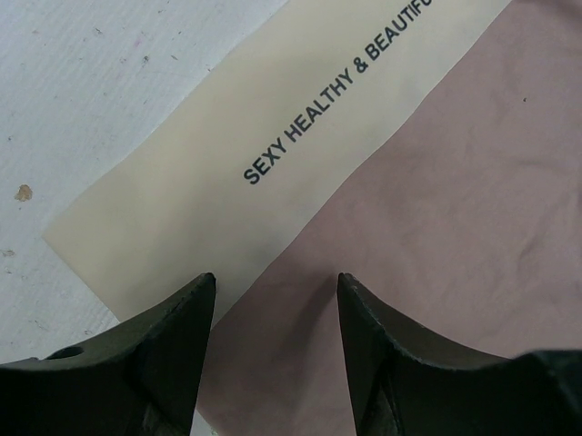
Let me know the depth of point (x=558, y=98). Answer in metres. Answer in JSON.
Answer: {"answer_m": 0.18}
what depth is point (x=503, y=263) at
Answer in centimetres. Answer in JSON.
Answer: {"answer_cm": 18}
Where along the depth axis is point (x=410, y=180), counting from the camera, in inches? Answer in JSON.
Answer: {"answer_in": 7}
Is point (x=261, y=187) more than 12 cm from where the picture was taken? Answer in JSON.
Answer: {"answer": true}
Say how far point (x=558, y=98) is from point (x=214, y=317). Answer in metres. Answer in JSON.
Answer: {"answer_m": 0.20}
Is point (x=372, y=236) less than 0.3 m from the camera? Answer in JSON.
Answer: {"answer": true}
